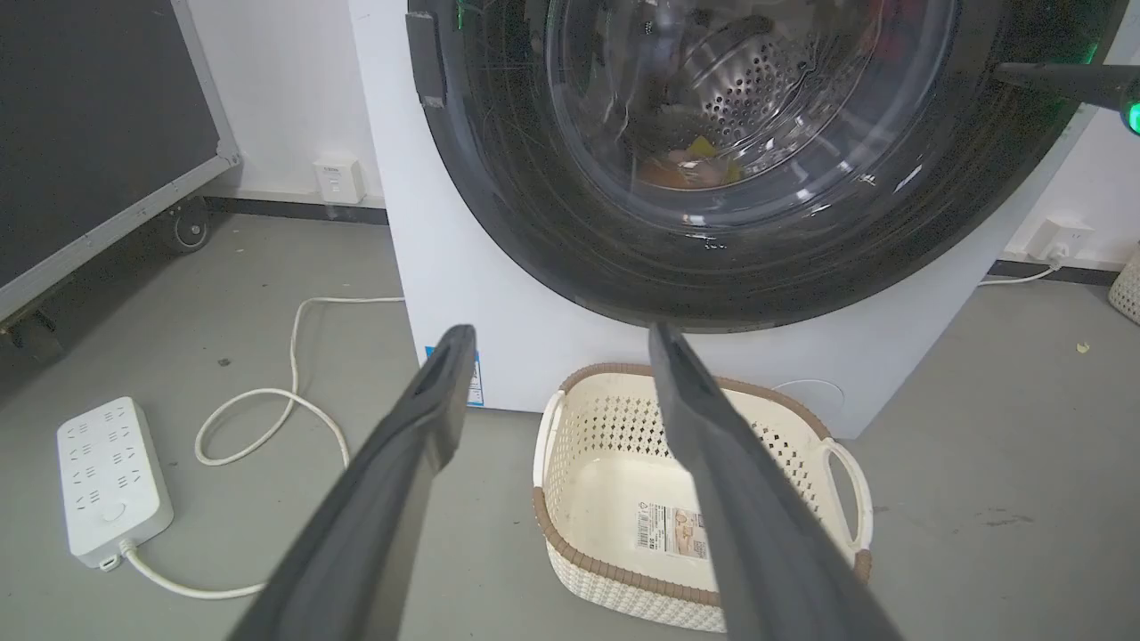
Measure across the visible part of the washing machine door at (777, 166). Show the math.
Actual span ≈ 46.6 cm
Endpoints: (445, 166), (1035, 166)
Span in pixels = 1035 − 445 = 590 px
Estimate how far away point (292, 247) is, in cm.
98.6
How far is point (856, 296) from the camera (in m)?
0.401
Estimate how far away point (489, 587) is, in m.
0.472
